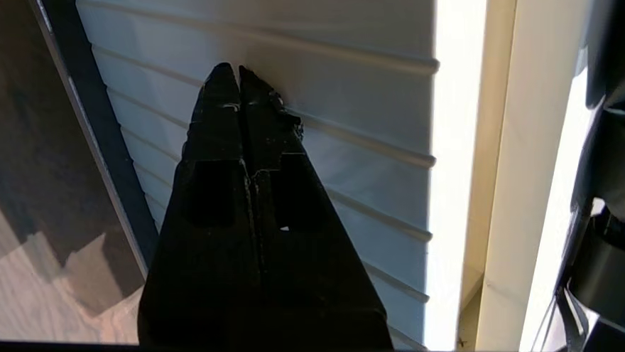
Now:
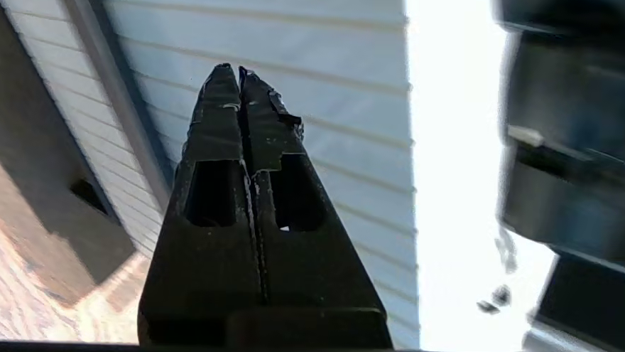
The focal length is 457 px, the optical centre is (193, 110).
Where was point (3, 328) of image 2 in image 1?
[32, 328]
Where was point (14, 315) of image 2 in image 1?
[43, 316]
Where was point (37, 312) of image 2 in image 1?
[65, 317]
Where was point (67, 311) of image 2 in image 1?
[92, 319]
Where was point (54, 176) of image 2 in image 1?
[98, 186]
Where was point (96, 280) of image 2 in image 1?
[124, 293]
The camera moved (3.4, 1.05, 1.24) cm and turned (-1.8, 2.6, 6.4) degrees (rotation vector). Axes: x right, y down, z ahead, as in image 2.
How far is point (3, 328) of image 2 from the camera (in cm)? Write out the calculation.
Same point in image 1: (32, 328)
Lens distortion: small
With the camera's turn undone = (32, 328) rotated by (1.8, -2.6, -6.4) degrees = (36, 332)
Parallax in x = 36 − 3 = 33 px
Pixels from centre = 36 − 193 = -157 px
Depth = (focal length × move right − pixels from centre × move ahead) ÷ parallax = (457 × 3.4 − (-157) × 1.24) ÷ 33 = (1553.8 − (-194.68)) ÷ 33 = 1748.48 ÷ 33 = 53.0 cm
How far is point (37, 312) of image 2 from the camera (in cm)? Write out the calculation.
Same point in image 1: (65, 317)
Lens distortion: small
With the camera's turn undone = (65, 317) rotated by (1.8, -2.6, -6.4) degrees = (68, 316)
Parallax in x = 68 − 37 = 31 px
Pixels from centre = 68 − 193 = -125 px
Depth = (focal length × move right − pixels from centre × move ahead) ÷ parallax = (457 × 3.4 − (-125) × 1.24) ÷ 31 = (1553.8 − (-155)) ÷ 31 = 1708.8 ÷ 31 = 55.1 cm
